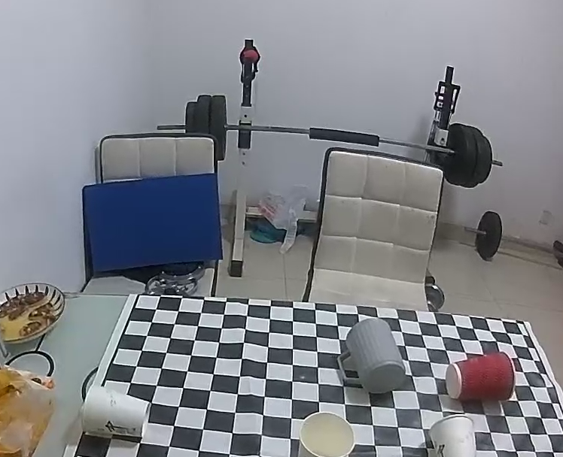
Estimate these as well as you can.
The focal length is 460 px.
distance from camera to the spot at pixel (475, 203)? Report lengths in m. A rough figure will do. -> 2.7
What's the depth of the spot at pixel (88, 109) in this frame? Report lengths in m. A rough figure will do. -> 1.4
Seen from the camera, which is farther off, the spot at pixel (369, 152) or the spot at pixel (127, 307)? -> spot at pixel (369, 152)
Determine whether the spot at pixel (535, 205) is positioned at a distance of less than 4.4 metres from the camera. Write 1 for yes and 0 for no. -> 1
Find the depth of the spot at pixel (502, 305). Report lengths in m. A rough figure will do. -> 2.2
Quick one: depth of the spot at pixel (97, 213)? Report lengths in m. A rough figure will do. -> 1.4
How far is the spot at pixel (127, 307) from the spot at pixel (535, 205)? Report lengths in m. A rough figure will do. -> 2.8
